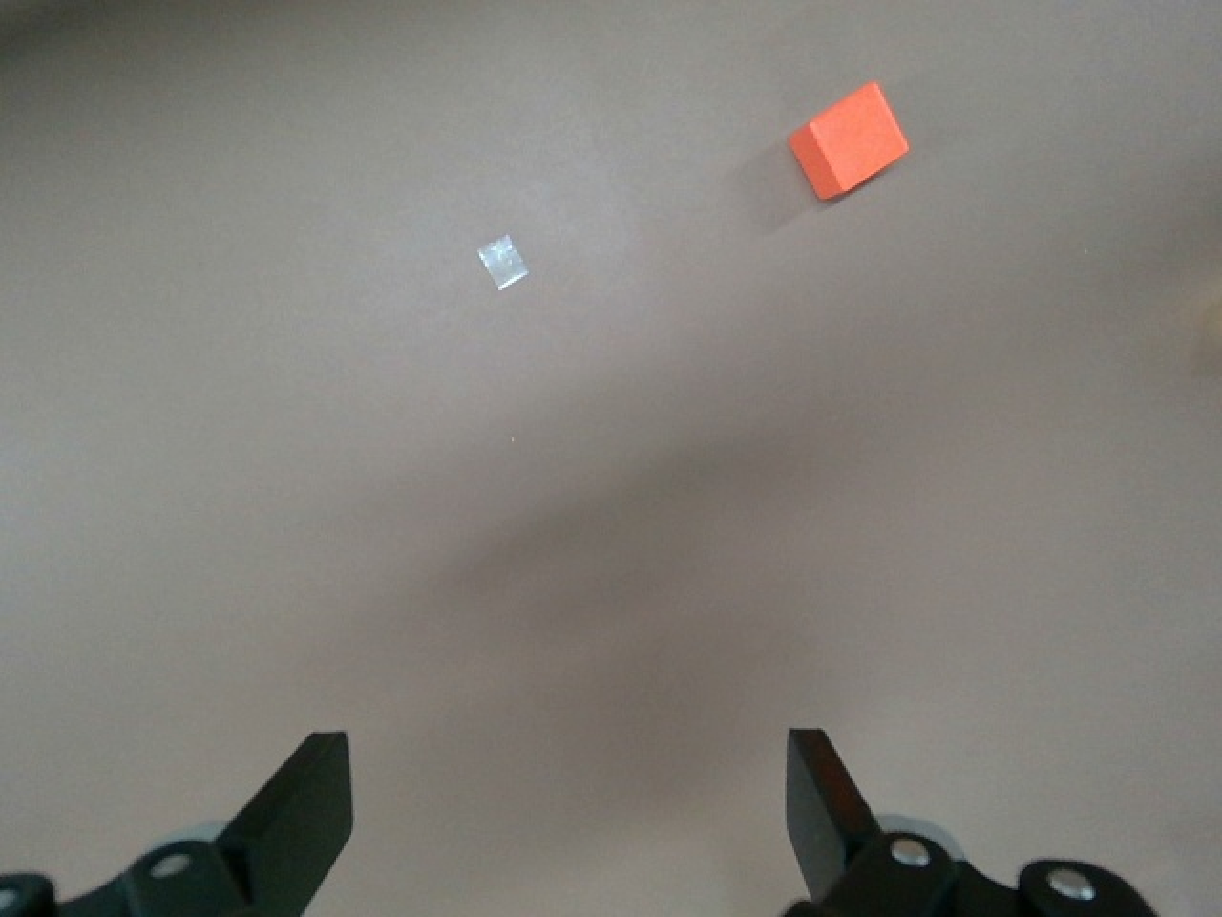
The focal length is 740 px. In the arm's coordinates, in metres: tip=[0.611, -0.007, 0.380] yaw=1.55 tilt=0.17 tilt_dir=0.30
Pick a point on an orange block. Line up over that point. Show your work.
Orange block: at (854, 140)
Going straight down, the gripper lands at: (572, 422)
Offset right in the image ≈ 0.183 m
Offset up in the image ≈ 0.183 m
Image right, in the arm's axes = (cos(yaw), sin(yaw)) = (cos(1.55), sin(1.55)) = (0.021, 1.000)
Image up, in the arm's axes = (-sin(yaw), cos(yaw)) = (-1.000, 0.021)
Move = offset right × image right + offset up × image up = 0.183 × (0.021, 1.000) + 0.183 × (-1.000, 0.021) = (-0.179, 0.187) m
Goal = tip + move = (0.611, -0.007) + (-0.179, 0.187) = (0.432, 0.180) m
Length of the move = √((-0.179)² + 0.187²) = 0.259 m
Lined up before the move (within 0.02 m)? 0.259 ≥ 0.02, so no
